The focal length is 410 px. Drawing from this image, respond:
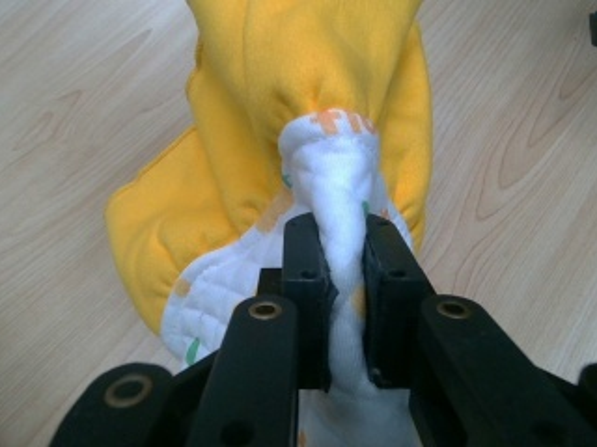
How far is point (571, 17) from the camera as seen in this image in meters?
0.307

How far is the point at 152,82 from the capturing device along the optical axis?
0.942 ft

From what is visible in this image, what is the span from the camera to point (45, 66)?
0.293m

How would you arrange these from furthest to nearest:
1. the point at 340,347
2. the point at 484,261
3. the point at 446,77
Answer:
the point at 446,77, the point at 484,261, the point at 340,347

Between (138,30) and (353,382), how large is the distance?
1.031 feet

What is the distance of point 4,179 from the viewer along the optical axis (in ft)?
0.861

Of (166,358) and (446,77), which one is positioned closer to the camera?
(166,358)

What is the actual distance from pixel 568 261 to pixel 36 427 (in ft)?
1.038

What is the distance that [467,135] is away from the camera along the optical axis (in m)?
0.273

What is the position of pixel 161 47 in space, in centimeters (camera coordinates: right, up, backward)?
(-10.2, 13.1, -29.8)

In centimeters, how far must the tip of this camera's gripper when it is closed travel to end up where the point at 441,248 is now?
15.4

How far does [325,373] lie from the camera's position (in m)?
0.081

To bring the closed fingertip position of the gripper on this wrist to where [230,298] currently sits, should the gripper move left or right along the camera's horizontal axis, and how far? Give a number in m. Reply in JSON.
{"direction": "left", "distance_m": 0.031}

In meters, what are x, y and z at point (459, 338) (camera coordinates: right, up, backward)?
(0.025, -0.018, -0.064)

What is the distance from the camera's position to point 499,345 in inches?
2.43

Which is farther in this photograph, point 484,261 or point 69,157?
point 69,157

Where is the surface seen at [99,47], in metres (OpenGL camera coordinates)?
(-0.148, 0.131, -0.299)

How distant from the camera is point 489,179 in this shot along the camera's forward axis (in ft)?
0.859

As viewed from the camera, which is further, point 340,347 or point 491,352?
point 340,347

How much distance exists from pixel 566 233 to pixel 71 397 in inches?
11.98

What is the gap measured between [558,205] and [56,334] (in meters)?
0.313

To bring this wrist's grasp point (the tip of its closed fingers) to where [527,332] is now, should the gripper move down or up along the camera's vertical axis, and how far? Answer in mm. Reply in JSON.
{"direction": "down", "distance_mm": 55}

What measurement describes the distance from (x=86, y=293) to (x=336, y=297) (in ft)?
0.670

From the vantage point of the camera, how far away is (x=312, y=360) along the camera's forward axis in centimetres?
8.0

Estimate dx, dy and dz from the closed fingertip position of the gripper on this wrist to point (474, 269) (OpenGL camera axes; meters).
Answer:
(0.097, -0.020, -0.129)

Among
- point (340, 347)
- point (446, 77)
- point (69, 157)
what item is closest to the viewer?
point (340, 347)
